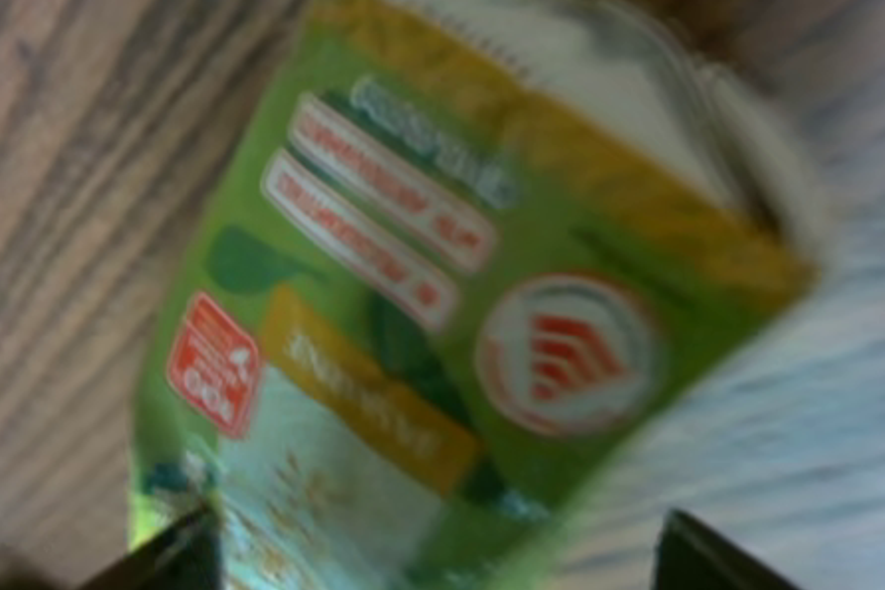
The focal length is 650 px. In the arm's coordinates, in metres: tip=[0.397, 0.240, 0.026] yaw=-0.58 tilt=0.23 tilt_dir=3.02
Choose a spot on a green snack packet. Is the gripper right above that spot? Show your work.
Green snack packet: at (487, 265)
Going straight down, the gripper lands at: (471, 406)
Gap right in the picture ≈ 0.006 m
Gap up in the picture ≈ 0.048 m
Picture right, in the arm's axes = (cos(yaw), sin(yaw)) = (cos(-0.58), sin(-0.58)) = (0.836, -0.548)
Picture up, in the arm's axes = (-sin(yaw), cos(yaw)) = (0.548, 0.836)
Move = gap right × picture right + gap up × picture up = 0.006 × (0.836, -0.548) + 0.048 × (0.548, 0.836) = (0.031, 0.037) m
Goal = tip + move = (0.397, 0.240) + (0.031, 0.037) = (0.428, 0.277) m
Distance to move = √(0.031² + 0.037²) = 0.048 m
Lined up (within 0.02 m)? 0.048 ≥ 0.02, so no
